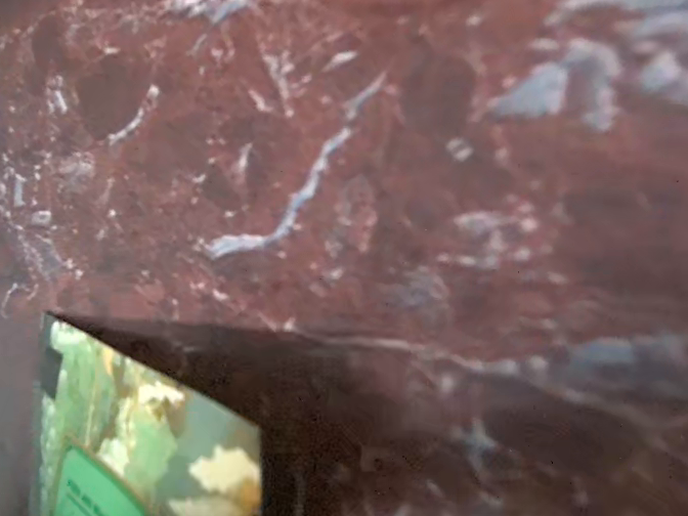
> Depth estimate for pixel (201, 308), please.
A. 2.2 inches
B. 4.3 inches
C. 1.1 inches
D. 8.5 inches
B
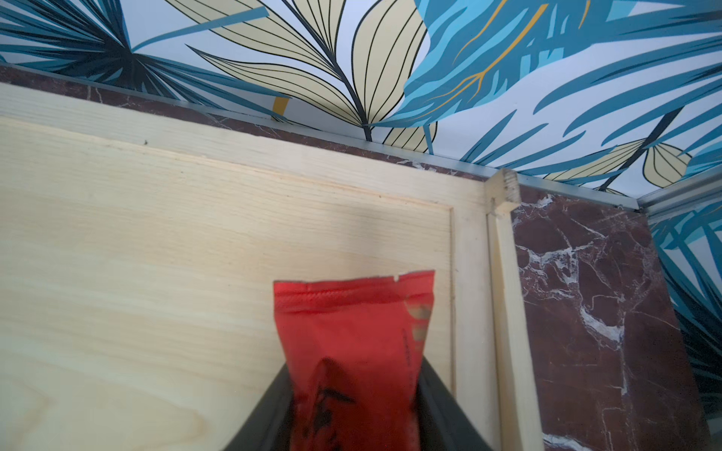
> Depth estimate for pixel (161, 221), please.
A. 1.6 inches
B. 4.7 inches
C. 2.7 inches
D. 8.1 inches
B
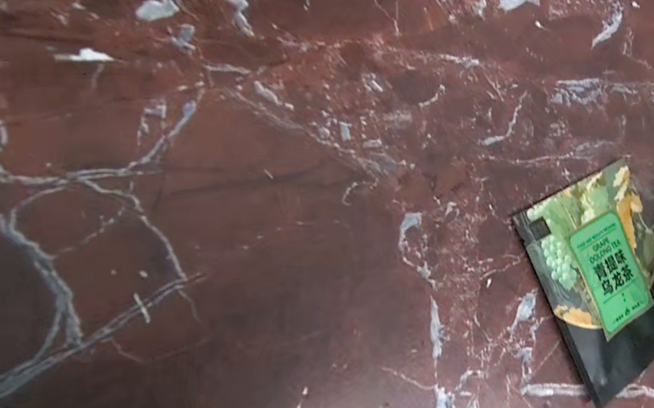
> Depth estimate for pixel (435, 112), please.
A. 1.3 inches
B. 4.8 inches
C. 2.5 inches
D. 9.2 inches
D
